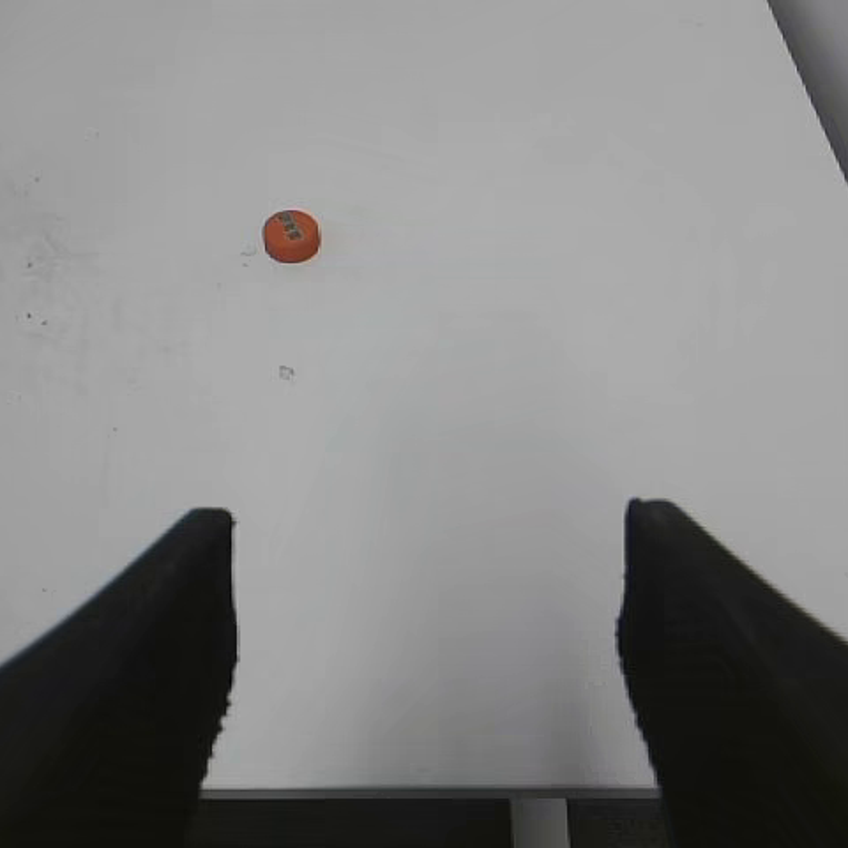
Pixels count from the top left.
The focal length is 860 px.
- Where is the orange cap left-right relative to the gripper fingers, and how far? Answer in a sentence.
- The side offset from the fingertips to the orange cap works out to 0.067 metres to the left.
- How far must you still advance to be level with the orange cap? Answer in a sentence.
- The remaining forward travel before the fingers are even with the orange cap is 0.343 metres.
